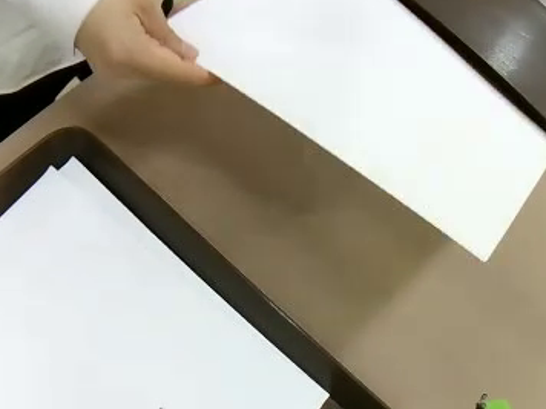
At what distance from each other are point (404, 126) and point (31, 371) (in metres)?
0.344

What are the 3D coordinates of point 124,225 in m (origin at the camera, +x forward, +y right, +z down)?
(0.454, -0.125, 0.016)

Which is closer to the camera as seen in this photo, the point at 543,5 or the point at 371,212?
the point at 371,212

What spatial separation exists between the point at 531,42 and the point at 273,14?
19.15 inches

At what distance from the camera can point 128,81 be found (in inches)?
20.37

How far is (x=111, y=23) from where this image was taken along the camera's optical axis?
0.348m

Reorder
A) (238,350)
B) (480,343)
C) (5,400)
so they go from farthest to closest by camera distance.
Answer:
(480,343) > (238,350) > (5,400)

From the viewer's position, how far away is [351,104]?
40.9 cm

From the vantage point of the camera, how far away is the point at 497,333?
0.512 m

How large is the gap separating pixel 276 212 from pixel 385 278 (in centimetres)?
11.8

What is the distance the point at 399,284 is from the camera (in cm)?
50.4

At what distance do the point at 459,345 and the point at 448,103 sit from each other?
0.748 ft

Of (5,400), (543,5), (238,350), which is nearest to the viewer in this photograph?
(5,400)

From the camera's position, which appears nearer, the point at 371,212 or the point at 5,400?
the point at 5,400

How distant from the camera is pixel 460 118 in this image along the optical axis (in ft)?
1.449

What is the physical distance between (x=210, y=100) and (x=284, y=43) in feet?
0.456

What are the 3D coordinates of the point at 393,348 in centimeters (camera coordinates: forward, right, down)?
(47.5, 10.8, 12.8)

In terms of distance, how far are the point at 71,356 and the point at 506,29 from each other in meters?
0.690

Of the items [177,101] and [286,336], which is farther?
[177,101]

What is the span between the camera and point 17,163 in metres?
0.432

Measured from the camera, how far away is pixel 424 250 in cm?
52.8

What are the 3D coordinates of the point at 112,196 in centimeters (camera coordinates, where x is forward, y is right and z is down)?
(46.1, -13.7, -0.8)

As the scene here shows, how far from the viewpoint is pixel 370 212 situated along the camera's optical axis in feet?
1.731
